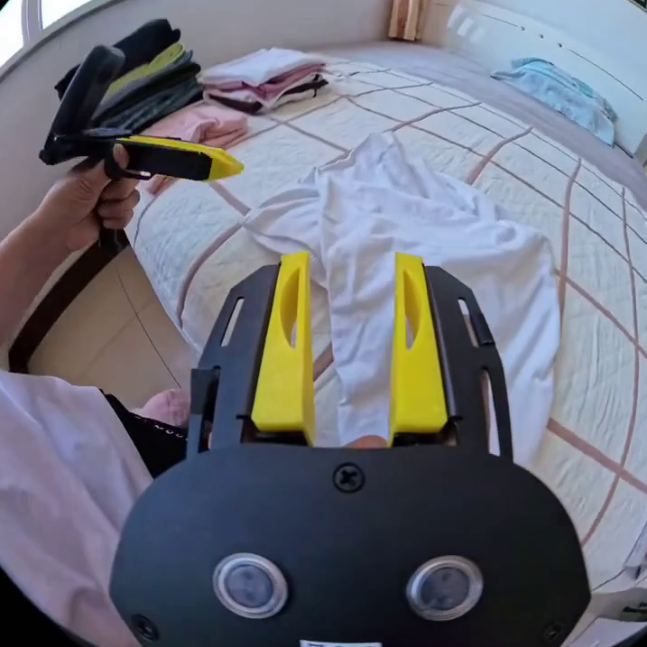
[request] Which sits closer to the camera, point column 538, row 145 or the white short sleeve shirt located at column 427, row 244, in this frame? Reply in plain English.
[reply] That's the white short sleeve shirt located at column 427, row 244.
[request] What is the Euclidean distance between the white short sleeve shirt located at column 427, row 244 and point column 355, row 264 (inches)? Reply in plain English.
[reply] Looks like 3.4 inches.
[request] Guess how far point column 517, row 184 is from the lens. Report lengths in inches. Reply in plain English.
[reply] 12.5 inches from the camera.
[request] Kindly provide the distance between point column 230, row 128 and point column 460, row 117. Report lengths in inches. Reply in plain English.
[reply] Around 21.2 inches.
[request] How far is point column 355, row 264 from me, looking through this camera (inches)? Reply in plain English.
[reply] Its depth is about 9.7 inches.
[request] What's farther from the viewpoint: point column 460, row 117 or point column 229, row 363? Reply in plain English.
[reply] Point column 460, row 117.
